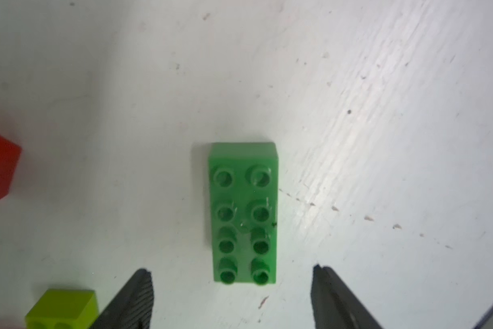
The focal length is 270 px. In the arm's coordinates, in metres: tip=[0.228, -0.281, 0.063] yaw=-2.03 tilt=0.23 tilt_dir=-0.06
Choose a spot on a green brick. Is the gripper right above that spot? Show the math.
Green brick: pixel (241, 163)
Spot straight below the gripper: (242, 225)
Gap right in the image ≈ -0.001 m
Gap up in the image ≈ 0.029 m
Image right, in the arm's axes = (cos(yaw), sin(yaw)) = (cos(-2.03), sin(-2.03)) = (-0.443, -0.896)
Image up, in the arm's axes = (-sin(yaw), cos(yaw)) = (0.896, -0.443)
Move = gap right × image right + gap up × image up = -0.001 × (-0.443, -0.896) + 0.029 × (0.896, -0.443) = (0.026, -0.012) m
Target = tip + move = (0.228, -0.281) + (0.026, -0.012) = (0.254, -0.293) m
Distance to move = √(0.026² + (-0.012)²) = 0.029 m
Lined up (within 0.02 m)? 0.029 ≥ 0.02, so no
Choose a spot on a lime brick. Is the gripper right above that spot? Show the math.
Lime brick: pixel (64, 312)
Spot straight below the gripper: (242, 225)
Gap right in the image ≈ -0.104 m
Gap up in the image ≈ -0.063 m
Image right, in the arm's axes = (cos(yaw), sin(yaw)) = (cos(-2.03), sin(-2.03)) = (-0.443, -0.896)
Image up, in the arm's axes = (-sin(yaw), cos(yaw)) = (0.896, -0.443)
Move = gap right × image right + gap up × image up = -0.104 × (-0.443, -0.896) + (-0.063) × (0.896, -0.443) = (-0.010, 0.121) m
Target = tip + move = (0.228, -0.281) + (-0.010, 0.121) = (0.218, -0.160) m
Distance to move = √((-0.010)² + 0.121²) = 0.121 m
Lined up (within 0.02 m)? 0.121 ≥ 0.02, so no
